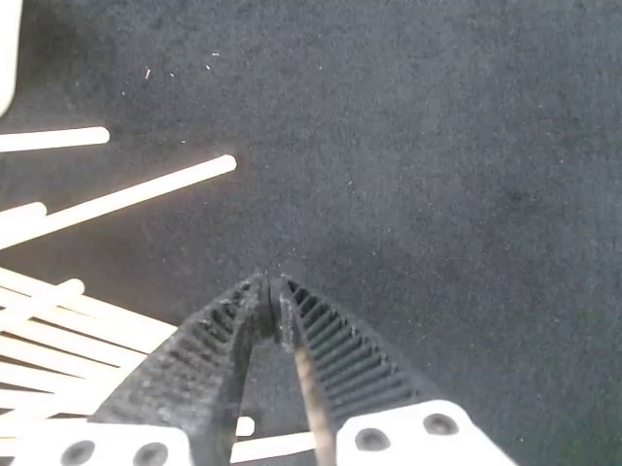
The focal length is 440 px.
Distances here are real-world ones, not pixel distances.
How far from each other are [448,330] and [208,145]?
0.360 feet

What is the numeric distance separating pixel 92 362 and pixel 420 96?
0.151m

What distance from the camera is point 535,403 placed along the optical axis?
0.517 feet

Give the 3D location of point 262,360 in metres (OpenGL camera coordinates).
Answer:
(-0.015, -0.047, -0.154)

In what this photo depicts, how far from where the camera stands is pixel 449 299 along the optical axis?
160mm

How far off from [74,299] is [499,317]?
0.150 metres

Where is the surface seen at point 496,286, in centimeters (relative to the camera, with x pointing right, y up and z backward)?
(6.9, -2.2, -16.1)

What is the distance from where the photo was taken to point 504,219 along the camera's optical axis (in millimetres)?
164

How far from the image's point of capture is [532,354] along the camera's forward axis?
6.27 inches

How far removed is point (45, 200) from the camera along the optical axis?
6.19 inches

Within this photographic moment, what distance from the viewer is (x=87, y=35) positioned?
0.164 meters

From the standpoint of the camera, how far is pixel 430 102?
0.167 meters

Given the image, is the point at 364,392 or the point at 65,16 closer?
the point at 364,392

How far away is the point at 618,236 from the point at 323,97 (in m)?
0.122

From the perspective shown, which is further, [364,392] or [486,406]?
[486,406]

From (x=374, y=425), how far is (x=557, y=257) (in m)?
0.119

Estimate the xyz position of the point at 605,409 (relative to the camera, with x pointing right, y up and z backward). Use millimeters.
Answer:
(108, -66, -158)

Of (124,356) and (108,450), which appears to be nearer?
(108,450)

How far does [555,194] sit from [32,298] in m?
0.190

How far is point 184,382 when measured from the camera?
91 millimetres

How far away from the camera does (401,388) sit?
0.089m
